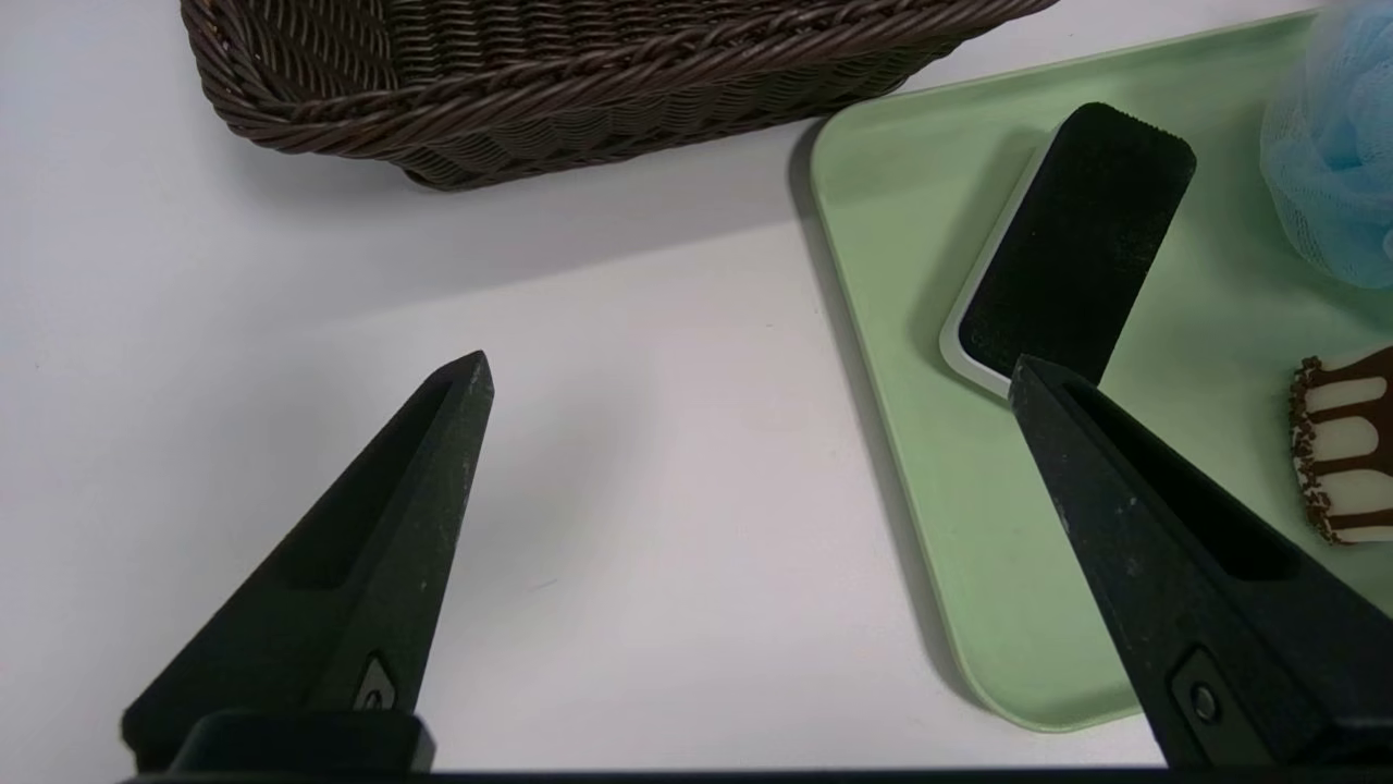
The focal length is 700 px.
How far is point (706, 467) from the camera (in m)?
0.288
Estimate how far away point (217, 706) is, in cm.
6.1
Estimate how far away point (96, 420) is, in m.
0.295
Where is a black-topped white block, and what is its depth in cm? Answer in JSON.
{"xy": [1073, 246], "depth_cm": 27.7}
